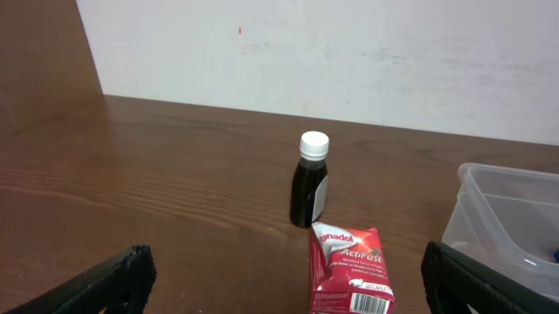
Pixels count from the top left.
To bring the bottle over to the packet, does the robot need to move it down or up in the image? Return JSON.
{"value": "down"}

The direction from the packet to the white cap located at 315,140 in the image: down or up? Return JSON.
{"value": "up"}

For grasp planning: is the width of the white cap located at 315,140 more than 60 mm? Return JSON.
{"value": false}

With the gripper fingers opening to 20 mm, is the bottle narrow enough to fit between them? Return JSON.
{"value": false}

